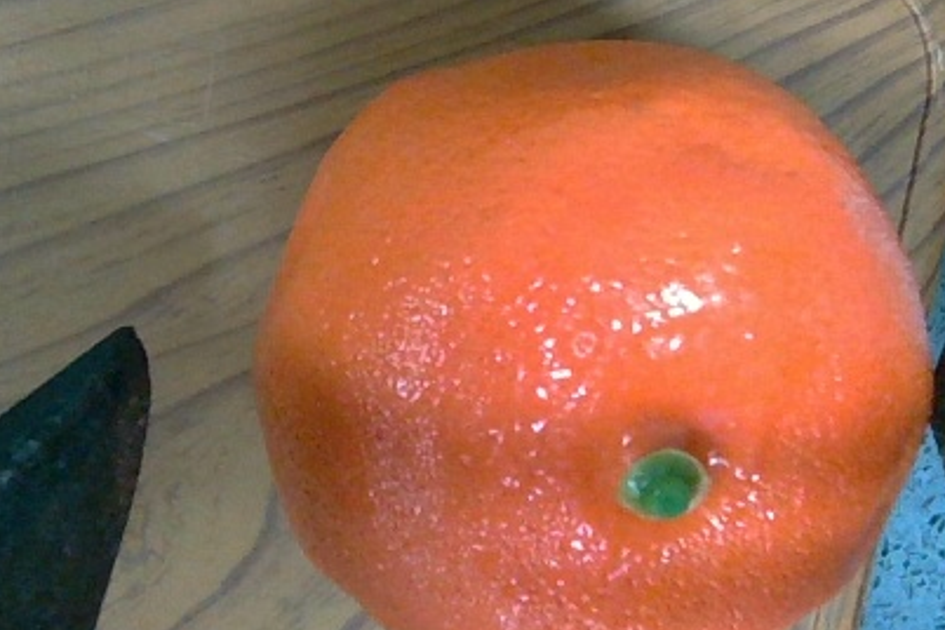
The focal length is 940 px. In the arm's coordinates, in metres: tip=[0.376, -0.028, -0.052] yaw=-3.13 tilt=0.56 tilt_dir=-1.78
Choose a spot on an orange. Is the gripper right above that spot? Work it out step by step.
Orange: pixel (593, 353)
Where the gripper would land: (537, 367)
Error right in the picture ≈ 0.000 m
Error up in the picture ≈ 0.005 m
Picture right, in the arm's axes = (cos(yaw), sin(yaw)) = (cos(-3.13), sin(-3.13)) = (-1.000, -0.012)
Picture up, in the arm's axes = (-sin(yaw), cos(yaw)) = (0.012, -1.000)
Move = error right × picture right + error up × picture up = 0.000 × (-1.000, -0.012) + 0.005 × (0.012, -1.000) = (0.000, -0.005) m
Goal = tip + move = (0.376, -0.028) + (0.000, -0.005) = (0.376, -0.033) m
Length of the move = √(0.000² + (-0.005)²) = 0.005 m
Lined up (within 0.02 m)? 0.005 < 0.02, so yes
